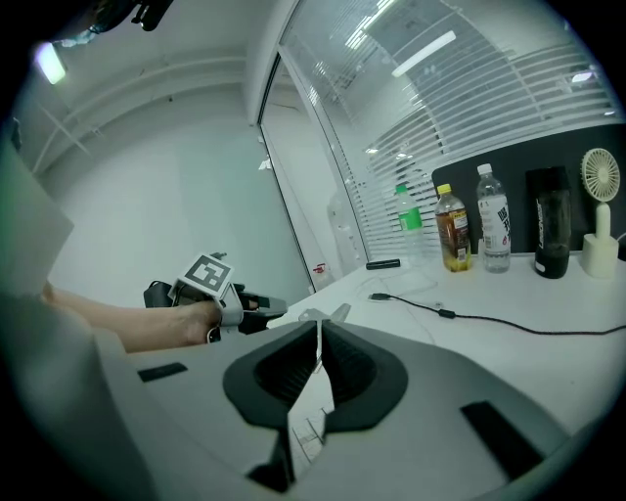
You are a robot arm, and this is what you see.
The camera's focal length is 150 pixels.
Q1. Pick the nearer of pixel 424,189 and pixel 299,183.
A1. pixel 424,189

Q2. Pick the nearer of pixel 314,222 and pixel 212,302.
A2. pixel 212,302

Q3. Pick the nearer of pixel 408,301 and pixel 314,153.
A3. pixel 408,301

Q4. How far does the camera sit from pixel 313,187 in m? Leave out the unit.
A4. 1.97

Q5. Could you tell me how far apart pixel 299,183 and pixel 408,301 really are in m? Leave out the unit.
A5. 1.94

